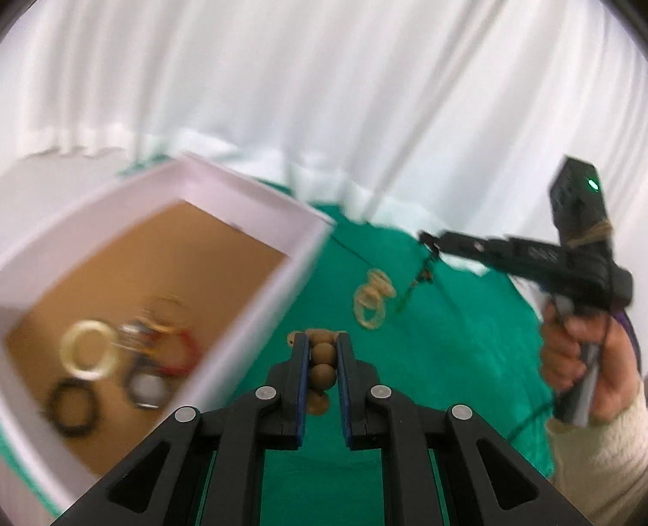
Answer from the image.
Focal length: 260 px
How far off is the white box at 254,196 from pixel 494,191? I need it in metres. 0.578 m
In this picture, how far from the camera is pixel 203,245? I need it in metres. 0.414 m
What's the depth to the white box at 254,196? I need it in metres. 0.422 m
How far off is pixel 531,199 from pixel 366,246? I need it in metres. 0.546 m
